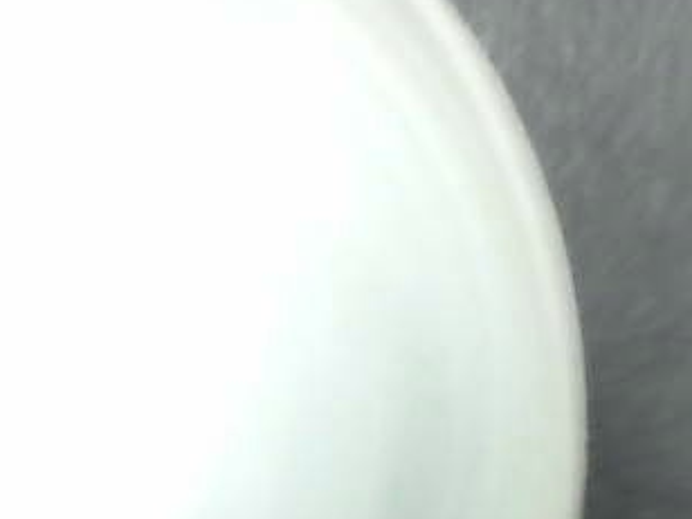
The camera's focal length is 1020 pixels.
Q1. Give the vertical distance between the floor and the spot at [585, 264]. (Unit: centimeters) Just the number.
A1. 0.0

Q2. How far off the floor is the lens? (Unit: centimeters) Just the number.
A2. 16.3

